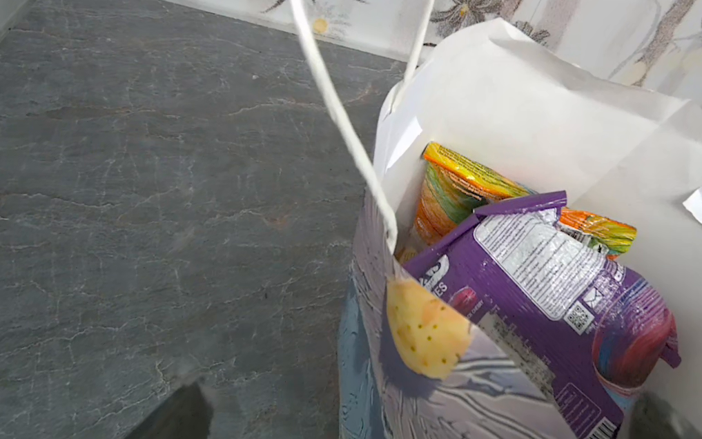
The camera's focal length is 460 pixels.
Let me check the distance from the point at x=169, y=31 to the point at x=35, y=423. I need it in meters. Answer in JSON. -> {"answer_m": 0.373}
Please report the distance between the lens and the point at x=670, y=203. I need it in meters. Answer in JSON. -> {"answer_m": 0.243}
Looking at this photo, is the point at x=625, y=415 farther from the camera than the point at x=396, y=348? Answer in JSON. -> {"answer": true}
